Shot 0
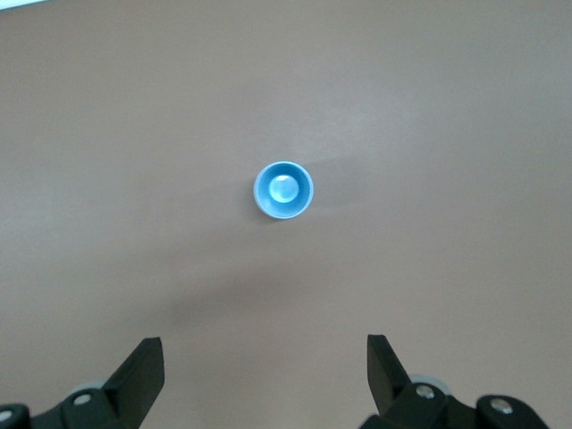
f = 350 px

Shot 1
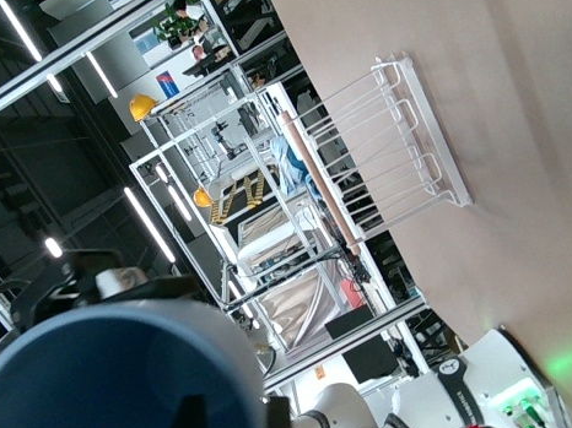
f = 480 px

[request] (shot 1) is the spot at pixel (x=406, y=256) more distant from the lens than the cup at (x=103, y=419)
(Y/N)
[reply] Y
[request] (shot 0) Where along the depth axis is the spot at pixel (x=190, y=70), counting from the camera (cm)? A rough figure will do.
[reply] About 56 centimetres.
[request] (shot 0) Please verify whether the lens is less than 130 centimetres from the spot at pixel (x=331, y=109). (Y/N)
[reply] Y
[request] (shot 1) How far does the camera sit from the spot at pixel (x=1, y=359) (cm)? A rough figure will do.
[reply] 14 centimetres or so.
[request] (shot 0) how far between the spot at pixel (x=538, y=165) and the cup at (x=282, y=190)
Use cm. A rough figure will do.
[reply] Somewhere around 43 centimetres.
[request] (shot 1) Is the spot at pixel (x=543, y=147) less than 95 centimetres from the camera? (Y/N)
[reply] Y
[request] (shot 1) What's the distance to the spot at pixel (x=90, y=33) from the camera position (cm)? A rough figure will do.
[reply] Depth: 125 centimetres.
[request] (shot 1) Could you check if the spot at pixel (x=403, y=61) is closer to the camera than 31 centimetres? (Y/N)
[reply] N
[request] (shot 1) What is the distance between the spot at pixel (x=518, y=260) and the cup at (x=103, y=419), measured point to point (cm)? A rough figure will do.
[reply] The distance is about 62 centimetres.
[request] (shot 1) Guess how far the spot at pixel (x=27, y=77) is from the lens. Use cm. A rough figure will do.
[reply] Maybe 126 centimetres.
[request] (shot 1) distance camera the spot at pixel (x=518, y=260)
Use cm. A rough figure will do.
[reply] It's about 66 centimetres away.
